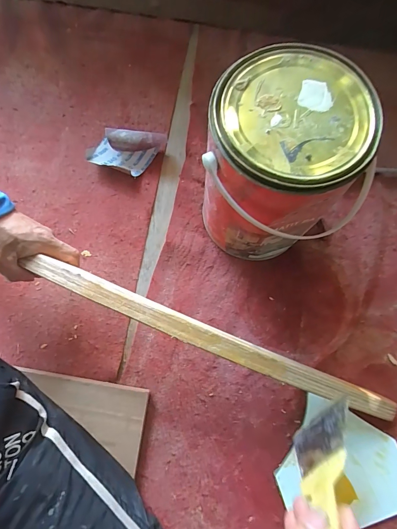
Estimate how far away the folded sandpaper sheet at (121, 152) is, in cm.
54.5
